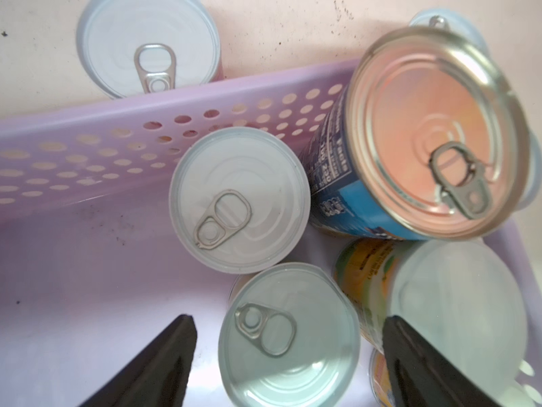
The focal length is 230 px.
real distance the spot at pixel column 237, row 339 to the spot at pixel column 239, row 38 ... 221 mm
the spot at pixel column 59, row 46 to the spot at pixel column 363, row 252 depth separation ... 37 mm
the spot at pixel column 237, row 339 depth value ... 118 mm
farthest of the spot at pixel column 193, row 14 and the spot at pixel column 239, row 38 ... the spot at pixel column 239, row 38
the small tin near column 289, row 338 depth estimate ... 119 mm
less depth (the spot at pixel column 272, row 316 vs the spot at pixel column 48, row 30) ... the spot at pixel column 272, row 316
